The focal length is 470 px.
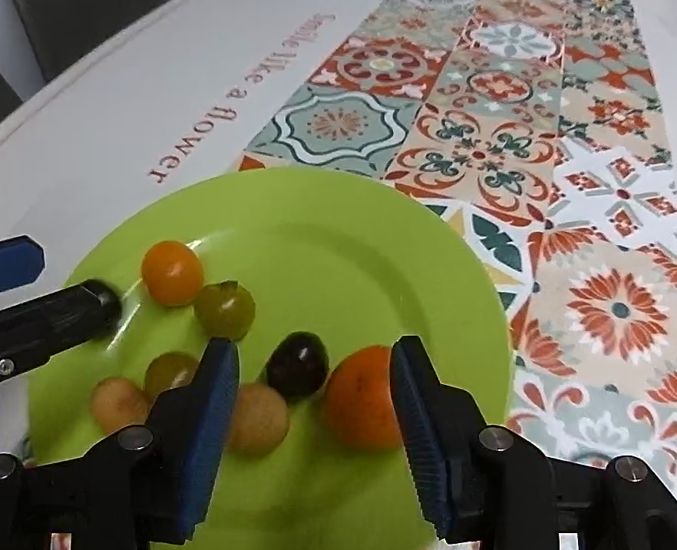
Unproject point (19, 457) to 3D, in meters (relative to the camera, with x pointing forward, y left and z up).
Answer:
(0.185, 0.156, -0.097)

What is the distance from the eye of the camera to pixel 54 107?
0.386m

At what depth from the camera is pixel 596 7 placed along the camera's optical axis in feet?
1.423

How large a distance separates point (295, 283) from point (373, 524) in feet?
0.396

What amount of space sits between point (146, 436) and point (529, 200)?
0.243 m

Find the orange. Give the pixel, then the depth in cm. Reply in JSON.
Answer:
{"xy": [361, 407], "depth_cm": 16.1}

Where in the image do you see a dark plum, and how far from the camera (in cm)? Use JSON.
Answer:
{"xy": [298, 366], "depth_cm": 18.1}

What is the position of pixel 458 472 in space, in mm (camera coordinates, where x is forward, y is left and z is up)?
(80, -22, -36)

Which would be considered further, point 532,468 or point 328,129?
point 328,129

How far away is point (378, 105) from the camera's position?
32.8cm

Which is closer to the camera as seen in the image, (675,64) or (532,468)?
(532,468)

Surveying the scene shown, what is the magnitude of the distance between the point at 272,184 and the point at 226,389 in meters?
0.165

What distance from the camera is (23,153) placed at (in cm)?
34.4

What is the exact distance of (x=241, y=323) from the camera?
20.8 cm

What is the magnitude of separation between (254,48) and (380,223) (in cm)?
27.2

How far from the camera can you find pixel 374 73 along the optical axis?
0.358m

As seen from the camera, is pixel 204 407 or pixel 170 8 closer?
pixel 204 407

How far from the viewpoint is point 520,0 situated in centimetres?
44.3

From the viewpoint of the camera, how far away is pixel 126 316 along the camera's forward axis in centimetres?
22.2
